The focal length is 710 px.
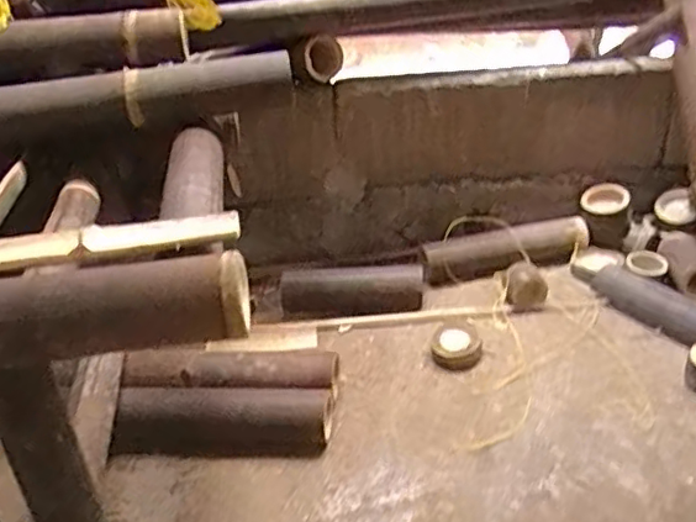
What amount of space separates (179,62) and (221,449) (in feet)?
1.857

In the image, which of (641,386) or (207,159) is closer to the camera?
(207,159)

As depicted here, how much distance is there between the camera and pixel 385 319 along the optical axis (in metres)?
1.219

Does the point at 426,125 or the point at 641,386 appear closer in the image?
the point at 641,386

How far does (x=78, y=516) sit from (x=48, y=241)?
0.295 m

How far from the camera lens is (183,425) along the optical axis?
1.023 metres

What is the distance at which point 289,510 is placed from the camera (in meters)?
0.917

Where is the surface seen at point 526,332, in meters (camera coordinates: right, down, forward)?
(0.299, 0.120, 1.178)

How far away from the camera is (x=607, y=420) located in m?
0.989

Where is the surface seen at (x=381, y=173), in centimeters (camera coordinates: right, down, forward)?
(6.6, -16.9, 136.3)

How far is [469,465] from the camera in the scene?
0.957 metres

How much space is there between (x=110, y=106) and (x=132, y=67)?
0.068 m

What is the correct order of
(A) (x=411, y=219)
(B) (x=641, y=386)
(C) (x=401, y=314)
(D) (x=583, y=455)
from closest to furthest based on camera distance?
(D) (x=583, y=455) → (B) (x=641, y=386) → (C) (x=401, y=314) → (A) (x=411, y=219)

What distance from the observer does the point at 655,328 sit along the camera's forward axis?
114.9cm

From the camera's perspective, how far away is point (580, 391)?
1.043m

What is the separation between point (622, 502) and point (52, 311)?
2.296 ft

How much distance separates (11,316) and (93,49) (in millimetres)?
569

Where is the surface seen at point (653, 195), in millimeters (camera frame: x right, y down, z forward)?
(622, -133, 1423)

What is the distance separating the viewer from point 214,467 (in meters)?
0.980

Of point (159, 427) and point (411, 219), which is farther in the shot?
point (411, 219)

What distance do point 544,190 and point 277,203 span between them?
0.512 metres

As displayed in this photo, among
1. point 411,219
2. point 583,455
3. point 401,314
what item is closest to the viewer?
point 583,455

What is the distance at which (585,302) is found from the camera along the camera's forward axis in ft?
4.002
